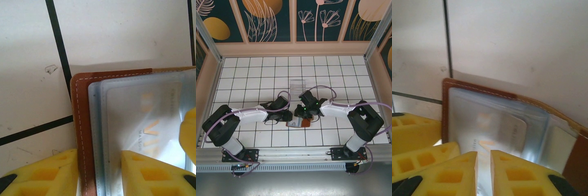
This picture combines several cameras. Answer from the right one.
> Estimate depth: the credit cards at 511,130.
Approximately 101 millimetres
> distance from camera to the spot at pixel 430,48?
Approximately 131 millimetres
> What is the depth value of the spot at pixel 492,16?
Approximately 99 millimetres
> So is the spot at pixel 429,92 further from the camera than 270 millimetres, would you say?
No
> Now determine: the spot at pixel 497,83 or the spot at pixel 397,24, which is farther from the camera?
The spot at pixel 397,24
